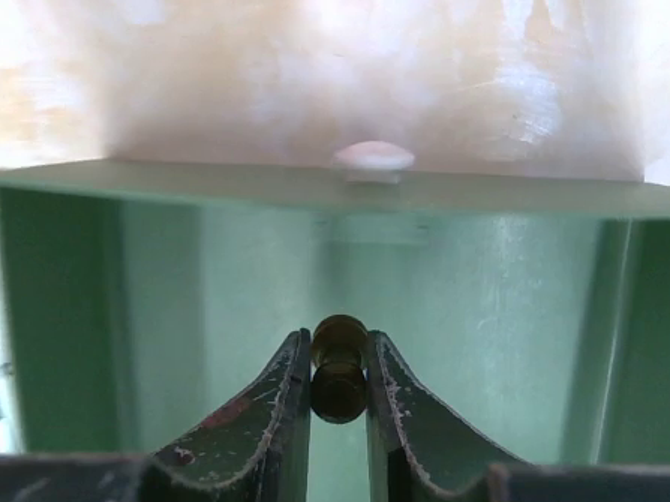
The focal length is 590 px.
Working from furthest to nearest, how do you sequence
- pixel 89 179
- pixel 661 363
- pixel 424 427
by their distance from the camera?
pixel 661 363, pixel 89 179, pixel 424 427

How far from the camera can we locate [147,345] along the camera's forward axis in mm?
209

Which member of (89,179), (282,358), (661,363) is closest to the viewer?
(282,358)

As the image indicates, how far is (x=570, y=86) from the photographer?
0.184m

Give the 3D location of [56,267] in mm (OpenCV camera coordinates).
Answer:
(-79, 5, 168)

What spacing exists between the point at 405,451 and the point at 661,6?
0.171m

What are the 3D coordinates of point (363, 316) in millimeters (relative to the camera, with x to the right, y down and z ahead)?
(10, 23, 203)

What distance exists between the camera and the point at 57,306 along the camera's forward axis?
17.0cm

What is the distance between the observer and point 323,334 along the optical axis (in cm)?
15.3

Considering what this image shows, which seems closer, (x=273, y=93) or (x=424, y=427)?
(x=424, y=427)

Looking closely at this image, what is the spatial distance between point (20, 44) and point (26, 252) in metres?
0.078

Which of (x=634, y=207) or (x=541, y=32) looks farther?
(x=541, y=32)

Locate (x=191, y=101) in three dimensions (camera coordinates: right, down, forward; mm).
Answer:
(-46, -48, 191)

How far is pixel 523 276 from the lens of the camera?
19.7 cm

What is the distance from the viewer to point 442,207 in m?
0.128

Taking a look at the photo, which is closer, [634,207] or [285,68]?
[634,207]

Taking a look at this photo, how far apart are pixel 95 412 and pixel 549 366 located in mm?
156

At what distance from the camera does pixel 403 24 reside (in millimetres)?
183

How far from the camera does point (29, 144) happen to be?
0.644ft

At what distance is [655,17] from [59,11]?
18.6cm

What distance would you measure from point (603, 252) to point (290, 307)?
10.8 centimetres

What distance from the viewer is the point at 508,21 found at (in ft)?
0.595

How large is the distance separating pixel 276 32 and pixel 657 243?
137 mm
